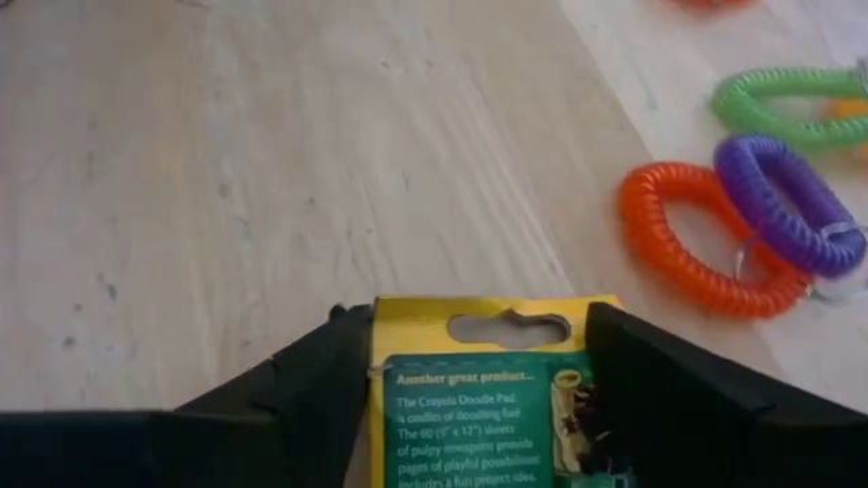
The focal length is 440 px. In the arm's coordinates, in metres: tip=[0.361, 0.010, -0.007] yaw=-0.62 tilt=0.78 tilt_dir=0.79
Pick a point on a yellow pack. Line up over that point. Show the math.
Yellow pack: pixel (480, 405)
Where the gripper would land: (478, 321)
Gap right in the image ≈ -0.003 m
Gap up in the image ≈ -0.021 m
Image right, in the arm's axes = (cos(yaw), sin(yaw)) = (cos(-0.62), sin(-0.62)) = (0.814, -0.581)
Image up, in the arm's axes = (-sin(yaw), cos(yaw)) = (0.581, 0.814)
Move = gap right * image right + gap up * image up = -0.003 * (0.814, -0.581) + (-0.021) * (0.581, 0.814) = (-0.015, -0.015) m
Target = tip + move = (0.361, 0.010) + (-0.015, -0.015) = (0.346, -0.005) m
Distance to move = sqrt((-0.015)^2 + (-0.015)^2) = 0.021 m
Lined up to begin with (within 0.02 m)? 0.021 >= 0.02, so no
